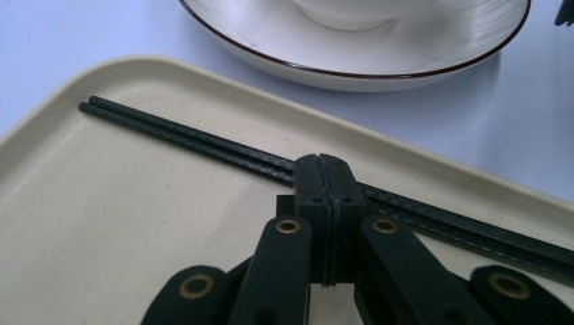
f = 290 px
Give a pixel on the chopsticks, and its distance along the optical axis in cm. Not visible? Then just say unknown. (190, 136), 12.0 centimetres
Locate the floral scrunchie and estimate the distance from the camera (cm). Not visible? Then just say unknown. unknown
